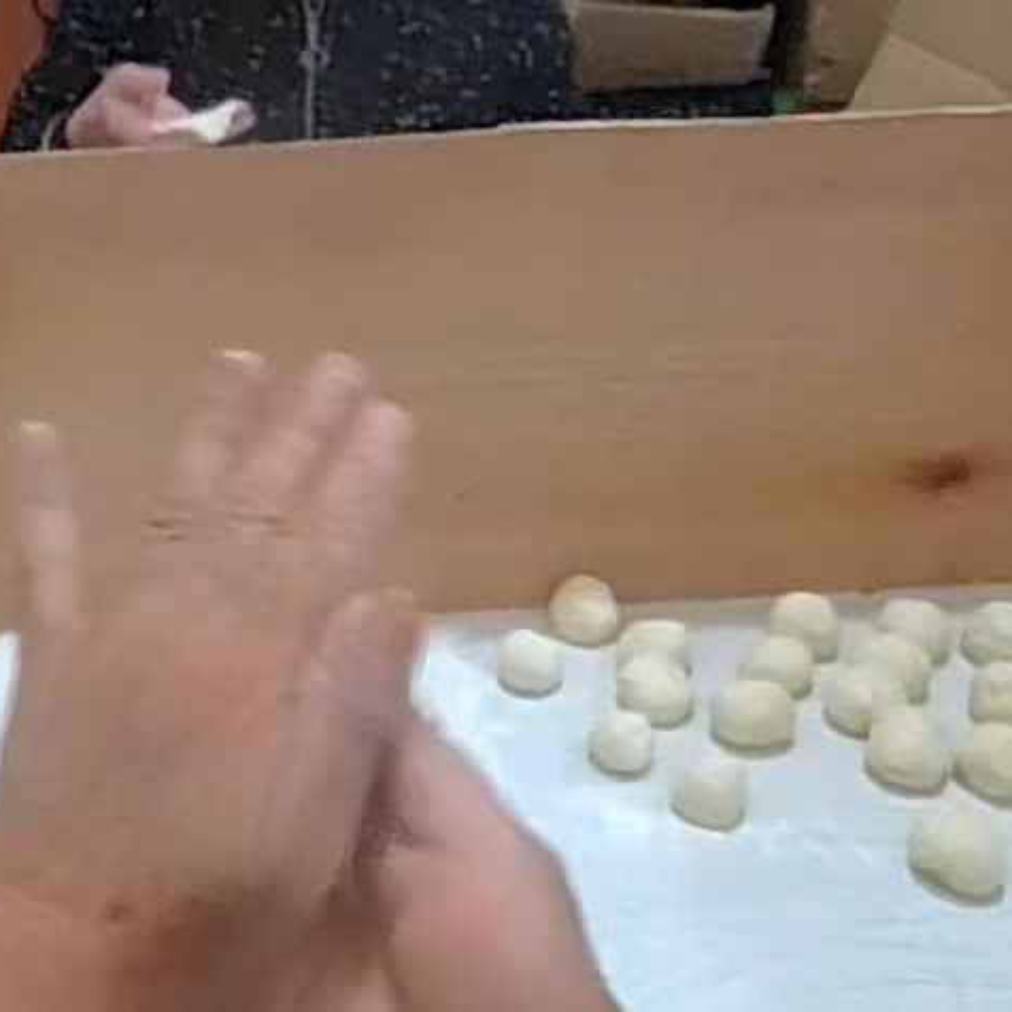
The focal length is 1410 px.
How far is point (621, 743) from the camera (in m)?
0.552
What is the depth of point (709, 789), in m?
0.524
